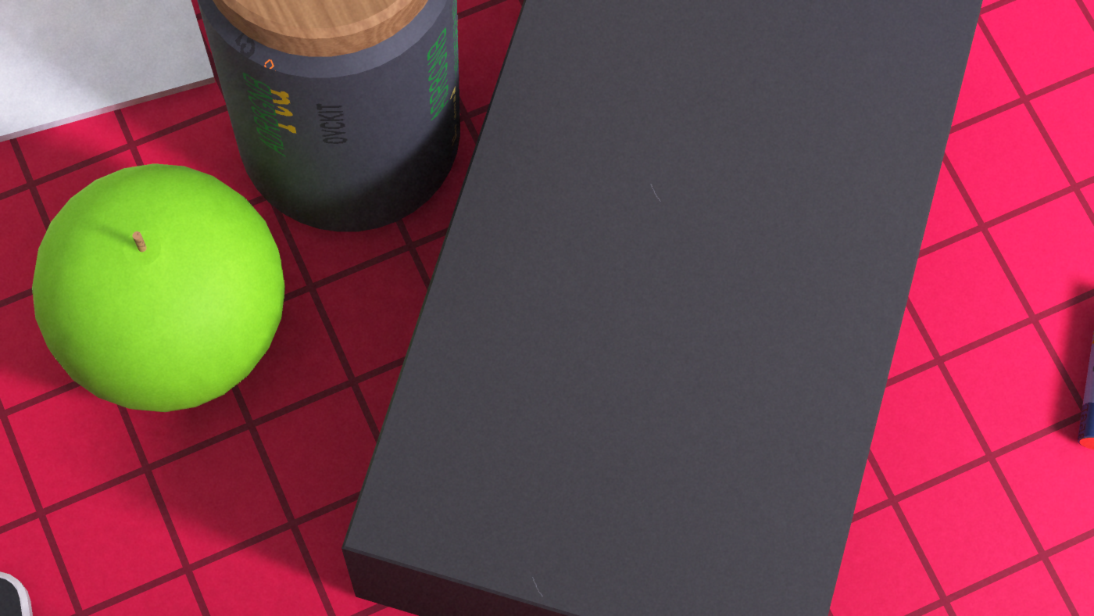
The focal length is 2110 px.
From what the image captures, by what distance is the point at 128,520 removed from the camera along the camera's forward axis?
66.0cm

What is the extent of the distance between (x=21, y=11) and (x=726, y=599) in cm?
31.6

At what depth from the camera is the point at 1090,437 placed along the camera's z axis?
26.19 inches

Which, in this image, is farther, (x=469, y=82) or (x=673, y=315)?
(x=469, y=82)

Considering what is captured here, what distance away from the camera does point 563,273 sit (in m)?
0.616

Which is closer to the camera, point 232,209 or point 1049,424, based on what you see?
point 232,209

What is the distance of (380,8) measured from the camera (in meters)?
0.562

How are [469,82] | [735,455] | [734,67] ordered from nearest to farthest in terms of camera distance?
1. [735,455]
2. [734,67]
3. [469,82]

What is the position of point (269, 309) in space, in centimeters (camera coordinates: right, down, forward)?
(-8.3, 0.1, 63.7)

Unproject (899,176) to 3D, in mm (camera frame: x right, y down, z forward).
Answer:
(105, -39, 629)

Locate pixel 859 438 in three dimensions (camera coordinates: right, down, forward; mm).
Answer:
(89, 37, 602)

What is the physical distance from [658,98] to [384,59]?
0.317 feet

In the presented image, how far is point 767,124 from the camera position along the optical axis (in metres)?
0.633

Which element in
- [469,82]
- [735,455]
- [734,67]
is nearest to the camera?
[735,455]

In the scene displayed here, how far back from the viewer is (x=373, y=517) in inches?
23.25

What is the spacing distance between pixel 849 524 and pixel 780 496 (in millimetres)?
21

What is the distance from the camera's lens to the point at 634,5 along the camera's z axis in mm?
645

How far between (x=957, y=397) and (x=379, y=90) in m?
0.219

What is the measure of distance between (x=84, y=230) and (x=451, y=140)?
0.123m

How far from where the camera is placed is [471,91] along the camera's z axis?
71.1 cm

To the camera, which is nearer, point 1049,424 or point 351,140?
point 351,140

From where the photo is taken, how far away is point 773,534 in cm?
59.2

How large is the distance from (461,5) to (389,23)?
0.521ft
